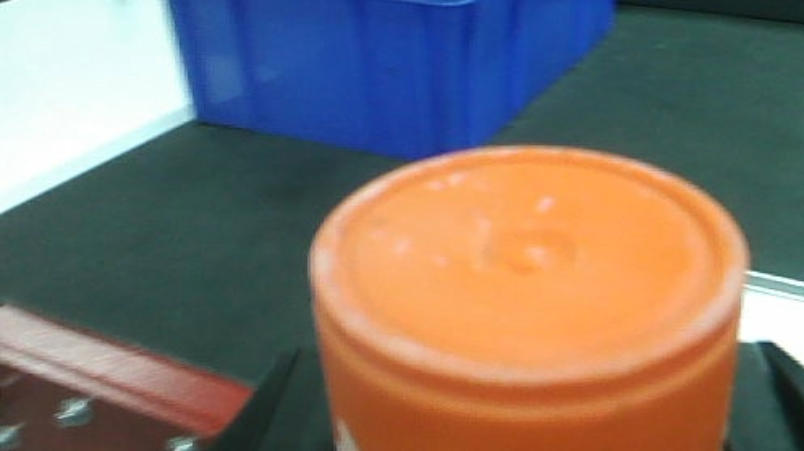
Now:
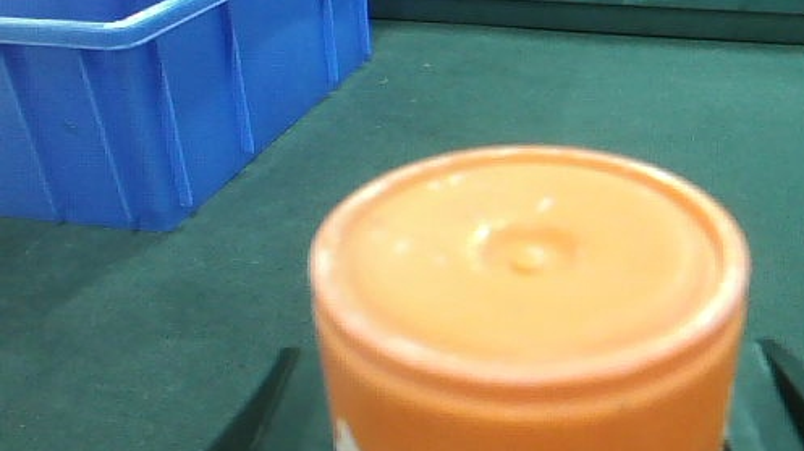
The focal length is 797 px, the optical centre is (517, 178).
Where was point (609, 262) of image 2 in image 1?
moved
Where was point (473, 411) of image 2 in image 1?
moved
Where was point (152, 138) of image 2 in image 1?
[458, 85]
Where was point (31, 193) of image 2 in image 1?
[349, 125]
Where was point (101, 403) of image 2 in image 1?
hidden
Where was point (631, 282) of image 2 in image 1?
moved
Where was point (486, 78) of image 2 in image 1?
[719, 61]
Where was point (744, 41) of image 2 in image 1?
out of view
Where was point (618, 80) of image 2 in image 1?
out of view
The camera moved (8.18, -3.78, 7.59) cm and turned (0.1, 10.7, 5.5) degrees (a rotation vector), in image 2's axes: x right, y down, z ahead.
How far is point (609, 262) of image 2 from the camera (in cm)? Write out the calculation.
Same point in image 1: it moved, so can't triangulate
Estimated depth ≈ 8.1 cm
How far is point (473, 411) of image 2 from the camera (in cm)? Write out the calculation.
Same point in image 1: it moved, so can't triangulate
Estimated depth ≈ 6.9 cm
